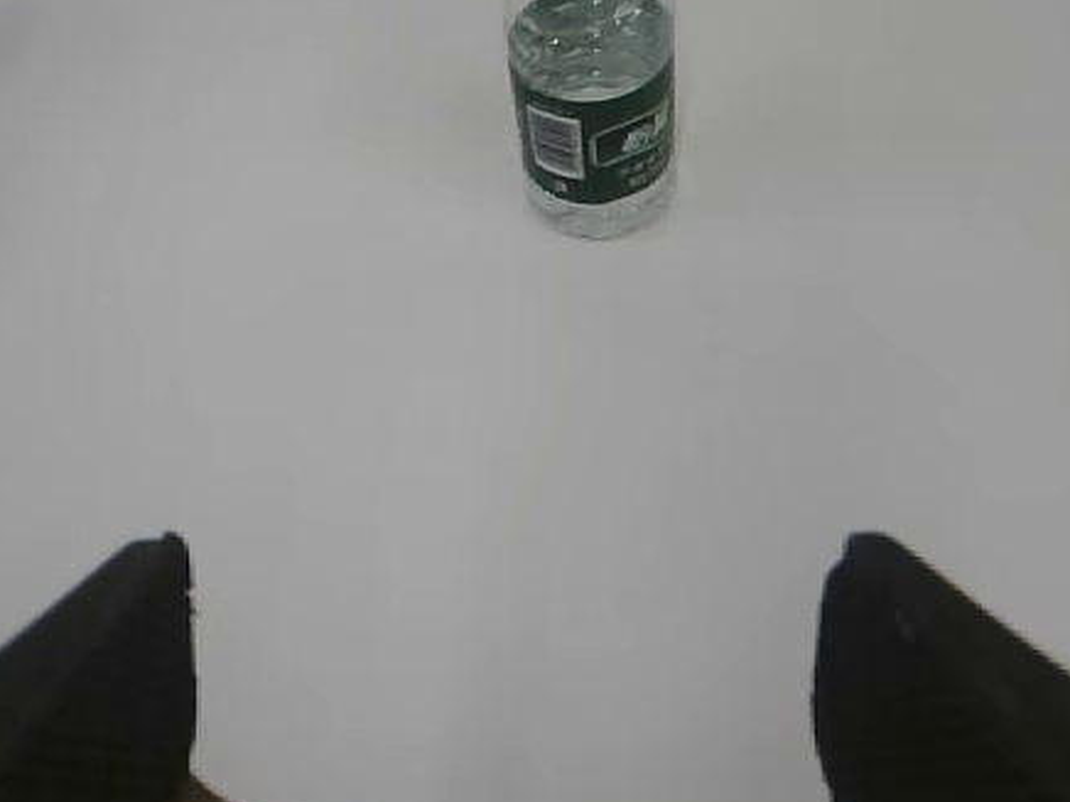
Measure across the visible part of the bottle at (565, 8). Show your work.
Physical span ≈ 5.5 cm
Edges: (506, 8), (673, 8)
Apparent span = 673 − 506 = 167 px
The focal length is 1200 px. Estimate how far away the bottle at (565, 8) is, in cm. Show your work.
Distance from the camera = focal length × physical span ÷ apparent span = 1200 × 5.5 ÷ 167 = 39.5 cm
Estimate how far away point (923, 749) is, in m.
0.094
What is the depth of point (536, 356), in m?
0.435
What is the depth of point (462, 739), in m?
0.356
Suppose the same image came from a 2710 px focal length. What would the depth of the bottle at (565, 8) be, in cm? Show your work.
Distance from the camera = focal length × physical span ÷ apparent span = 2710 × 5.5 ÷ 167 = 89.3 cm
